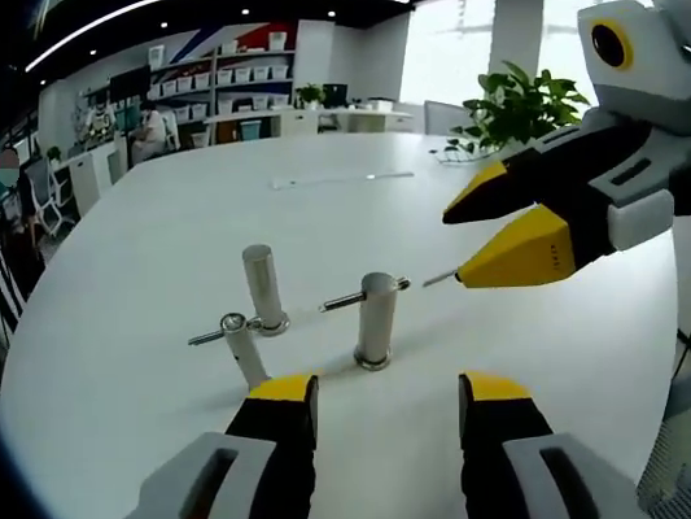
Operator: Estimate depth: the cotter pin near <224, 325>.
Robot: Maybe 118mm.
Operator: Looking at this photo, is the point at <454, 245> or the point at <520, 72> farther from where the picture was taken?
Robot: The point at <520, 72>, I'd say.
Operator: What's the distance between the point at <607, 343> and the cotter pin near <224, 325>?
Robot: Around 310mm.
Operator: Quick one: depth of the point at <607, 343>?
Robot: It's roughly 162mm from the lens.
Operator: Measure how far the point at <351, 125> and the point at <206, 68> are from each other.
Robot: That's roughly 3181mm.
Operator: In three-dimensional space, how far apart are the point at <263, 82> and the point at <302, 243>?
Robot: 5108mm
